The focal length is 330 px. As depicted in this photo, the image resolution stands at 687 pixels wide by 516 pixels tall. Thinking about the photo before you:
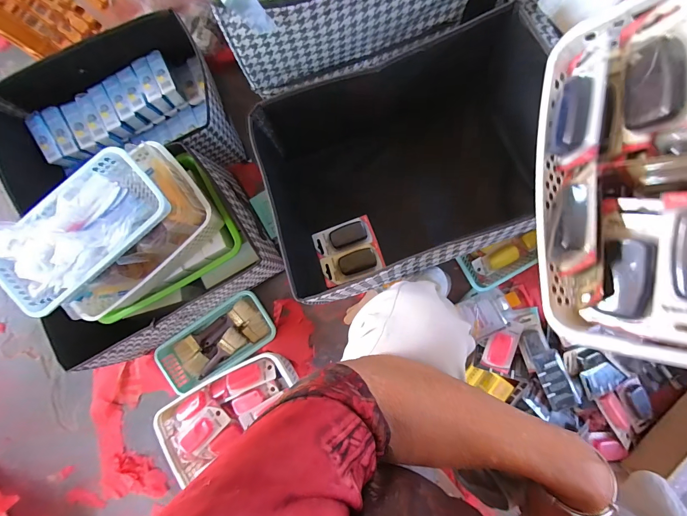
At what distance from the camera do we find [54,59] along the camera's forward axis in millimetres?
678

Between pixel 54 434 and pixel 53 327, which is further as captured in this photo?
pixel 54 434

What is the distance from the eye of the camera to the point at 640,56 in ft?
0.85

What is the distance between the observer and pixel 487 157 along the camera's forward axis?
1.866 ft

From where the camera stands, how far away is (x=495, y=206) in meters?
0.58

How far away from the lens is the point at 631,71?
0.27 m

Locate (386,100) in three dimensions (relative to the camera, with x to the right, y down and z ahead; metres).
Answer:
(0.078, -0.279, 0.570)

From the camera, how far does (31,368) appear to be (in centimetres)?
84.4

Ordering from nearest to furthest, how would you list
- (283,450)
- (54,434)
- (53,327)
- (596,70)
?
(283,450) → (596,70) → (53,327) → (54,434)

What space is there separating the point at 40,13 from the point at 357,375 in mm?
1201

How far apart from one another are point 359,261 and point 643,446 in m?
0.67

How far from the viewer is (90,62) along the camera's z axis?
0.70m

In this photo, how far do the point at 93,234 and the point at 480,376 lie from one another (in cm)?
75.7

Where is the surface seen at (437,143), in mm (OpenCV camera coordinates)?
(174, -210, 591)

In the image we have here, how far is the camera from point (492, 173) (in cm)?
57.1

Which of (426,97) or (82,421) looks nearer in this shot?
(426,97)

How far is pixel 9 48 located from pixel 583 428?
1.73 meters

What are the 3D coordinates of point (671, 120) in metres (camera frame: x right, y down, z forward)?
(0.253, -0.106, 0.244)

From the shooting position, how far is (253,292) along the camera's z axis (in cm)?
75.3

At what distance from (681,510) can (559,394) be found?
20.6cm

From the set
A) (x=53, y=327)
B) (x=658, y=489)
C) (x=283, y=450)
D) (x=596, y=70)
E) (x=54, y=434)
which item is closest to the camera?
(x=283, y=450)

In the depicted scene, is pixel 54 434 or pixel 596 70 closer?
pixel 596 70

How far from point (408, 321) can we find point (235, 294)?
1.709 ft
